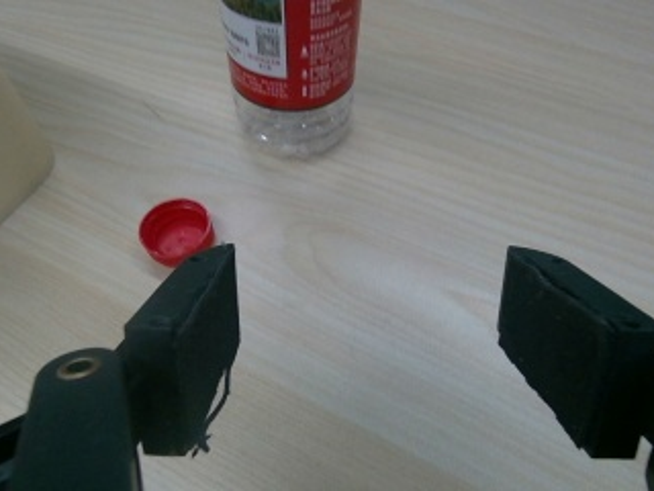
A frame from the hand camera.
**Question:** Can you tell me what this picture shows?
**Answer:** Two dark gripper fingers are held open over a light wood-grain table with a red bottle cap and a clear bottle with a red label on it, and part of a cream-coloured object shows at the left edge.

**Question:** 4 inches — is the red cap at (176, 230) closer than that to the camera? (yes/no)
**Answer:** No

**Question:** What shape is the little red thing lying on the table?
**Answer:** It is round, like a shallow open cup.

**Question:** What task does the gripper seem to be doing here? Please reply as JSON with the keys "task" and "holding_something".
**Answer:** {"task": "possibly getting ready to pick up something from the table", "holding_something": false}

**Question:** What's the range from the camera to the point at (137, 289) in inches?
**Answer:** Approximately 7.8 inches

